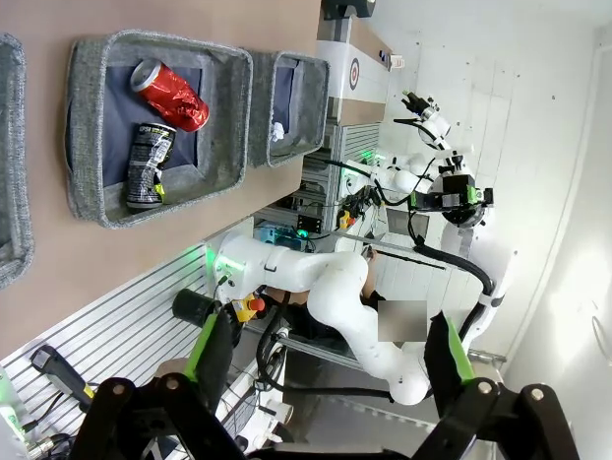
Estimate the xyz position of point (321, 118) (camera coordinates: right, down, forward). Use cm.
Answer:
(3.7, -27.8, 86.2)

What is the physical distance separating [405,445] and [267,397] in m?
2.395

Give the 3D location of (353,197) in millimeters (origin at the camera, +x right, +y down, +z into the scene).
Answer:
(283, -193, 2104)

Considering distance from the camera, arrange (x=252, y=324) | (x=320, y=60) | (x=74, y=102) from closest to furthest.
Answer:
1. (x=74, y=102)
2. (x=320, y=60)
3. (x=252, y=324)

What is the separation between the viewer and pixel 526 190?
2.971 meters

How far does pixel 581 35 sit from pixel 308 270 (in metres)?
3.445

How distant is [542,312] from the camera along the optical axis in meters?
2.944

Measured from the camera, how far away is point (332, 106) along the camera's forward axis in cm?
177.3

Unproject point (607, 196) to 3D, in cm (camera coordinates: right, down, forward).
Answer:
(235.6, -27.3, 206.6)

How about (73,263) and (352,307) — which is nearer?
(73,263)

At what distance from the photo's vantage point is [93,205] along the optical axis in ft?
1.124

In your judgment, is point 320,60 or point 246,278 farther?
point 246,278

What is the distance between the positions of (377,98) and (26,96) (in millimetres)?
2401

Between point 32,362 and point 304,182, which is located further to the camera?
point 304,182

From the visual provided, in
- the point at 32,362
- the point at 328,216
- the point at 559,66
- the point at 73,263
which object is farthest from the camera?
the point at 559,66

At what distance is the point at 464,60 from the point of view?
286.6 centimetres

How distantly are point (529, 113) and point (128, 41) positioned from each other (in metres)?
3.432

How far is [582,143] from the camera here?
100.64 inches

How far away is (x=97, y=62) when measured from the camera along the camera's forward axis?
0.281 meters

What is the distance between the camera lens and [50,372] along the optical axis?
1.527 ft

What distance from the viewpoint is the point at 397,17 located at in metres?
2.993

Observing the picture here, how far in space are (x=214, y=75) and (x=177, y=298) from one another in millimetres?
550

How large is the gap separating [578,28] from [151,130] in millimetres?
3699
